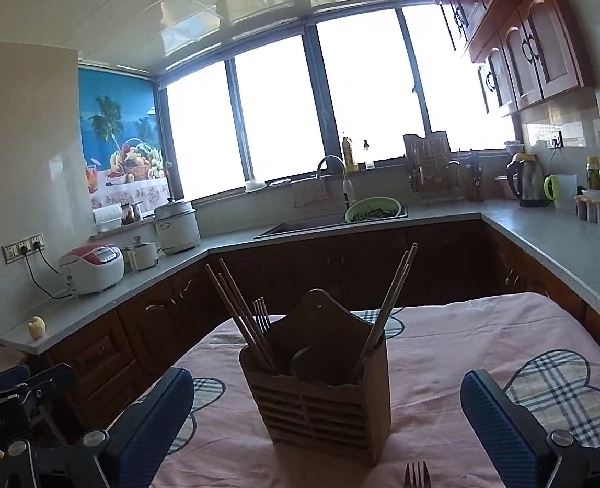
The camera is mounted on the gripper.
Q: What depth does the camera see the point at (330, 29) at? Tell me briefly.
A: It's about 2.0 m away.
Q: How far does the point at (249, 138) lie from the point of view of this shot? Tell me briefly.
A: That's 2.4 m.
Q: What is the distance between the camera and the point at (563, 147)? Tell me briefly.
A: It's roughly 1.2 m from the lens.
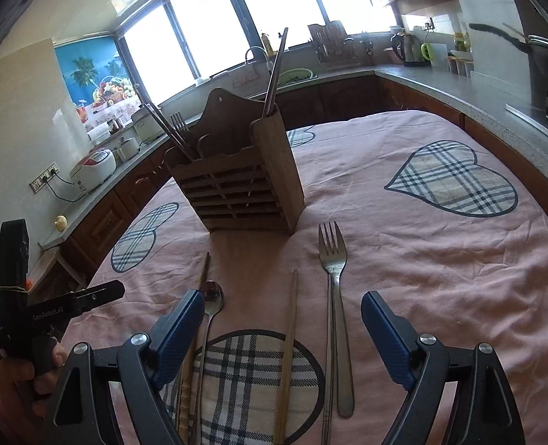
Q: What depth does the camera see the point at (211, 50) at? Tell me briefly.
A: It's about 1.7 m away.
Q: How far does the point at (368, 74) lie from the point of view of this shot? Tell me briefly.
A: That's 1.1 m.
Q: What is the distance between the camera and the point at (140, 57)? Tell me briefly.
A: It's roughly 1.7 m from the lens.
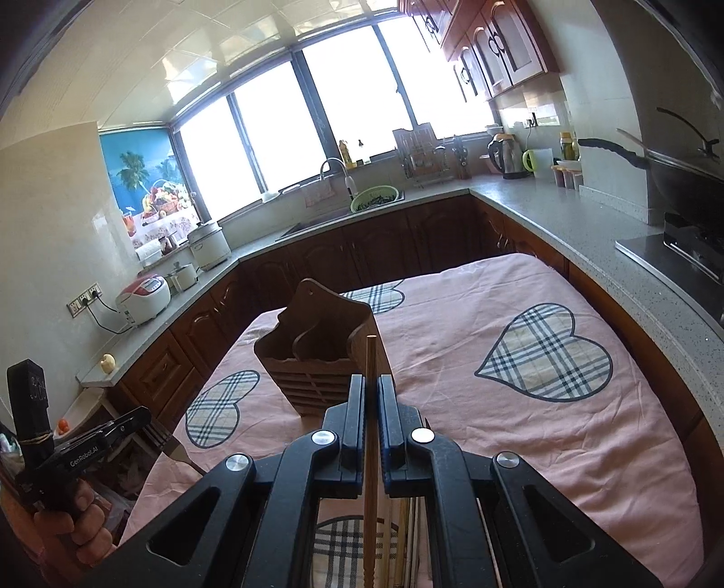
Q: What depth does the camera see the point at (375, 175) at? Tell me briefly.
A: It's about 1.8 m away.
Q: How far does the point at (499, 193) lie from the point of view of this shot? Tell me briefly.
A: That's 1.0 m.
Q: What is the distance between the camera and the point at (343, 196)? Tell me briefly.
A: It's roughly 1.9 m from the lens.
